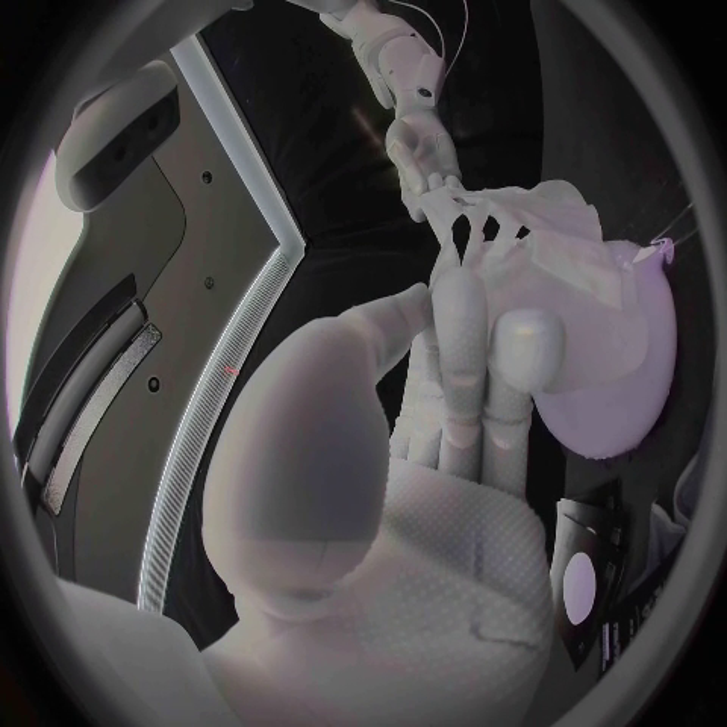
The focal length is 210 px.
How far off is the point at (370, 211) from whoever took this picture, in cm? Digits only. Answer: 118.2
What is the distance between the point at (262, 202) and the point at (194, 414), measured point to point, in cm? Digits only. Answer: 119.3
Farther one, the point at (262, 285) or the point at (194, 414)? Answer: point at (262, 285)
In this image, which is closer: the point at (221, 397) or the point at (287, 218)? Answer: point at (221, 397)
